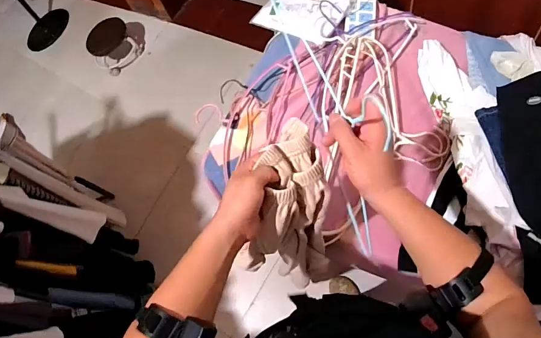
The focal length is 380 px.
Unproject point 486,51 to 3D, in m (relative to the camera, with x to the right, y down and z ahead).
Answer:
(0.520, -0.267, 0.752)

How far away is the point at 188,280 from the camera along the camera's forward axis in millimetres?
404

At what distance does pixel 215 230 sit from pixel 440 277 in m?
0.263

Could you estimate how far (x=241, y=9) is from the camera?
2.120 m

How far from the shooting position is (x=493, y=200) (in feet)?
1.824

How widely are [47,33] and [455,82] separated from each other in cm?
269.4

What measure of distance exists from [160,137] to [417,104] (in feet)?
4.606

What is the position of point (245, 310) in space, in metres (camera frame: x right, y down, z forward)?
(-0.094, 0.555, 1.389)

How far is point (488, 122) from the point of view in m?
0.624

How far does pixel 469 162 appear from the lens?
0.656 m

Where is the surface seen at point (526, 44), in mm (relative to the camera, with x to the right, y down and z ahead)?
(612, -275, 696)

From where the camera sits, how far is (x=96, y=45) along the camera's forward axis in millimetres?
1914

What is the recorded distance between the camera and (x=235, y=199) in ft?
1.401

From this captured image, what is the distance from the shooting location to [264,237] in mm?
515

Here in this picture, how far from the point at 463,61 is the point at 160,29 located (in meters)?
1.753

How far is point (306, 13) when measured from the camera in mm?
860

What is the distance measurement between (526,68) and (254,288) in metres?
1.188
